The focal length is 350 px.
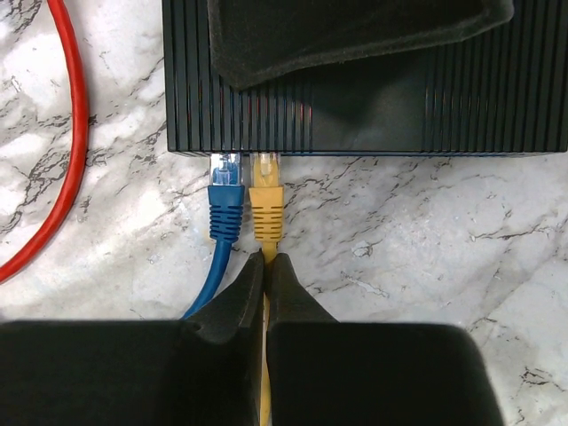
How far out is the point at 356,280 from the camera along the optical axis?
154 millimetres

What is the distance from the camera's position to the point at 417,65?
4.62 inches

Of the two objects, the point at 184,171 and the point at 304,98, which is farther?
the point at 184,171

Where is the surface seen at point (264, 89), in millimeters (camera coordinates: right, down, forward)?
(-8, -44, 120)

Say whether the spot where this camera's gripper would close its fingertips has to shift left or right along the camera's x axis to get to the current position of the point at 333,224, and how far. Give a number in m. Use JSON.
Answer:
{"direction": "right", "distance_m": 0.027}

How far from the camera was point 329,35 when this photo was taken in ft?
0.28

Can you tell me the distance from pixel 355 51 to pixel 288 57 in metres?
0.02

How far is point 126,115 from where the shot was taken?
146 mm

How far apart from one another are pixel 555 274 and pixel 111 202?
0.651 ft

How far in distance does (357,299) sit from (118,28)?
153 mm

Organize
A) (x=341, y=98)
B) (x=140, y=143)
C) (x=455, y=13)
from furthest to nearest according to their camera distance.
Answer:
(x=140, y=143), (x=341, y=98), (x=455, y=13)

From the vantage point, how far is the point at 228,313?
0.08 metres

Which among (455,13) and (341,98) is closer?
(455,13)

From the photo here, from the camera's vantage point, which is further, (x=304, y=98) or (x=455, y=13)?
(x=304, y=98)

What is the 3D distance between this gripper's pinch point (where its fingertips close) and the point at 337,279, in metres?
0.03

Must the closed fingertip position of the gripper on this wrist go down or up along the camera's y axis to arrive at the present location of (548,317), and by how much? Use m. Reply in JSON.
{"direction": "down", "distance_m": 0.026}

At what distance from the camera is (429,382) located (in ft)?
0.10

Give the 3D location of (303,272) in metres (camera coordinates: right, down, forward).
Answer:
(0.007, 0.024, 0.154)

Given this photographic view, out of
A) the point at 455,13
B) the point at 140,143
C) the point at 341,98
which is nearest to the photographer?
the point at 455,13

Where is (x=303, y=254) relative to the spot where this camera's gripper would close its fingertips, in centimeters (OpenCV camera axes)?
(1.4, -0.3, 0.4)

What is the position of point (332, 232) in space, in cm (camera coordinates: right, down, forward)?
(2.0, 0.6, 15.1)

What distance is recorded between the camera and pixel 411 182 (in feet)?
0.49

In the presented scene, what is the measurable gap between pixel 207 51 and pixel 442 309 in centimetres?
14.3

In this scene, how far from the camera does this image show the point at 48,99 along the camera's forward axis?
14.5 cm

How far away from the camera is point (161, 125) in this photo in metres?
0.15

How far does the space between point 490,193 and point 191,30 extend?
13.5cm
